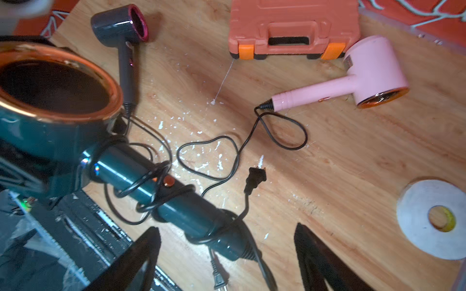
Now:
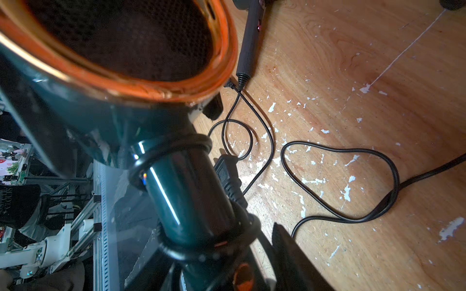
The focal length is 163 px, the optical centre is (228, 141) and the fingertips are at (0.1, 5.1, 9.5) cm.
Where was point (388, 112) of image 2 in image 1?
[226, 113]
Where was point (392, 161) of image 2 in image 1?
[232, 139]
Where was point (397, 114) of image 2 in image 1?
[230, 113]
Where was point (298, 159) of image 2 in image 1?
[189, 156]
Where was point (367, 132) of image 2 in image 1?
[220, 126]
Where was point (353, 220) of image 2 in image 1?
[226, 178]
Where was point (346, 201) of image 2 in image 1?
[221, 170]
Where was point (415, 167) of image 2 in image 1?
[243, 138]
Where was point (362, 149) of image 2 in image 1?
[220, 136]
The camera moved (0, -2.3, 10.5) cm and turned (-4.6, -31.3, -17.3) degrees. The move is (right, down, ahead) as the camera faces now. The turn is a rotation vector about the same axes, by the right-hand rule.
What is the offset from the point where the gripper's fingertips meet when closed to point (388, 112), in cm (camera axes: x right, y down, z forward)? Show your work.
In image 1: (226, 113)
Lens distortion: small
Without the rotation = (226, 113) rotated by (4.6, 31.3, 17.3) degrees = (337, 109)
Disparity in x = 337 - 388 = -51 px
Pixels from centre = 337 - 228 = 109 px
Depth = (focal length * move right - pixels from centre * move ahead) / disparity = (163 * 0 - 109 * 10.5) / (-51) = (0 - 1144.5) / (-51) = -1144.5 / (-51) = 22.4 cm
Right of the camera ≈ 22.1 cm
Down from the camera ≈ -3.7 cm
From the fingertips = (right, down, depth) - fingertips = (22.1, -3.7, 22.4) - (0.1, 5.1, 9.5) = (22.0, -8.8, 12.9) cm
Would closing now pinch that exact spot? no
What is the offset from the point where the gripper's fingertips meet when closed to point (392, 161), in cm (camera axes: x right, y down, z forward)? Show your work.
In image 1: (232, 139)
Lens distortion: small
Without the rotation = (232, 139) rotated by (4.6, 31.3, 17.3) degrees = (334, 141)
Disparity in x = 334 - 392 = -58 px
Pixels from centre = 334 - 228 = 106 px
Depth = (focal length * move right - pixels from centre * move ahead) / disparity = (163 * 0 - 106 * 10.5) / (-58) = (0 - 1113) / (-58) = -1113 / (-58) = 19.2 cm
Right of the camera ≈ 19.4 cm
Down from the camera ≈ 2.2 cm
From the fingertips = (right, down, depth) - fingertips = (19.4, 2.2, 19.2) - (0.1, 5.1, 9.5) = (19.3, -2.9, 9.7) cm
Would closing now pinch that exact spot? no
